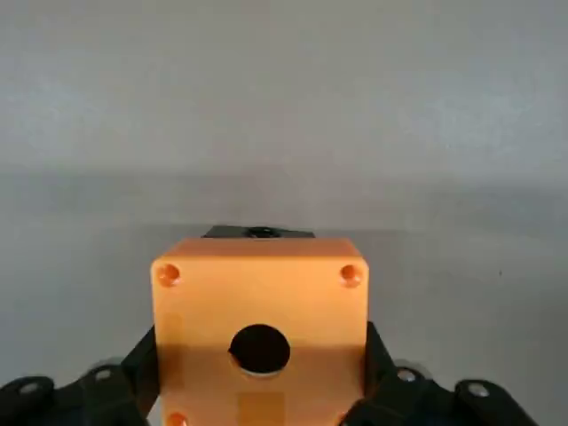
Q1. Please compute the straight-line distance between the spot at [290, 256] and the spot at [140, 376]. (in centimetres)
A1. approx. 6 cm

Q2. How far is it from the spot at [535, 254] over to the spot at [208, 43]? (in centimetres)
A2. approx. 25 cm

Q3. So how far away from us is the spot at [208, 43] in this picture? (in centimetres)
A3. approx. 21 cm

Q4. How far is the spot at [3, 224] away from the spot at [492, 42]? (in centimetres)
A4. approx. 33 cm

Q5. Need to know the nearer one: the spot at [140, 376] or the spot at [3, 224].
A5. the spot at [140, 376]

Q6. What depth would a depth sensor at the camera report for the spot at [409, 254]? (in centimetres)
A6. approx. 23 cm

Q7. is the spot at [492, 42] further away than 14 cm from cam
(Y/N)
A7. Y

